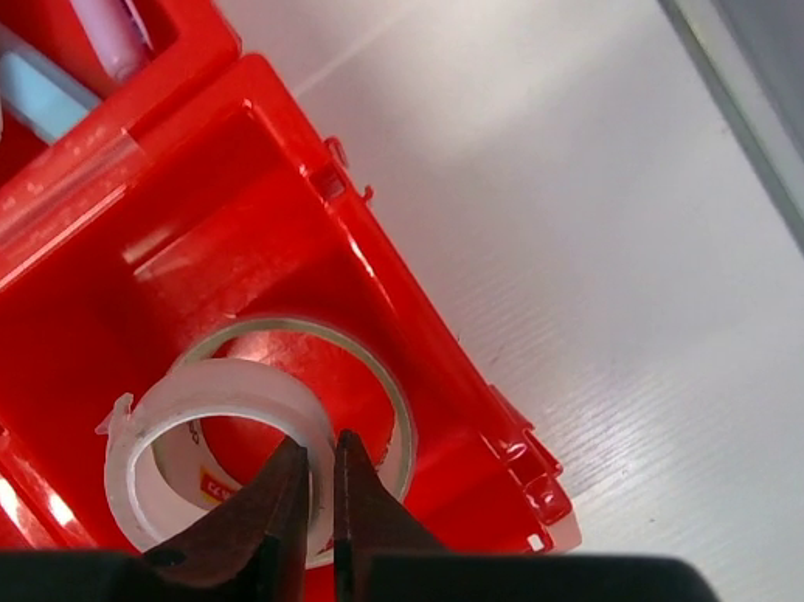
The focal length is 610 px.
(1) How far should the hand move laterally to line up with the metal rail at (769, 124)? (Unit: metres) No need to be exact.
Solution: It's 0.15 m to the right.
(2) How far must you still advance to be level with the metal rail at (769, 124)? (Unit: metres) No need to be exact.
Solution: That'd be 0.12 m.
